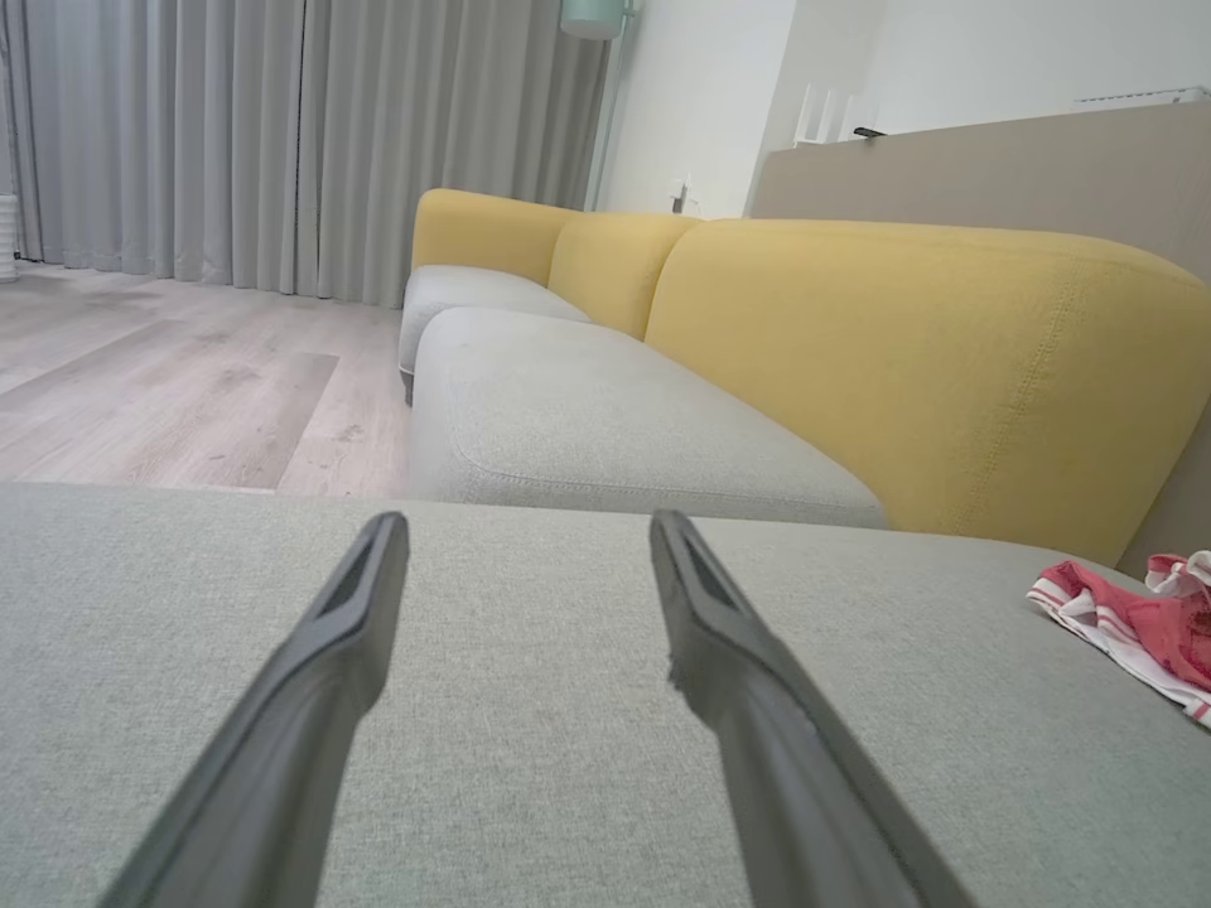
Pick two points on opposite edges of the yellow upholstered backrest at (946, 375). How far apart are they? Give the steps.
True span ≈ 108.5 cm
Opposite edges: (649, 326), (1198, 417)
Apparent span = √((1198 − 649)² + (417 − 326)²) = 556 px
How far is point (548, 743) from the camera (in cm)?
24.5
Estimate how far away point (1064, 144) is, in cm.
91.5
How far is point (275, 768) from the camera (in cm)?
6.1
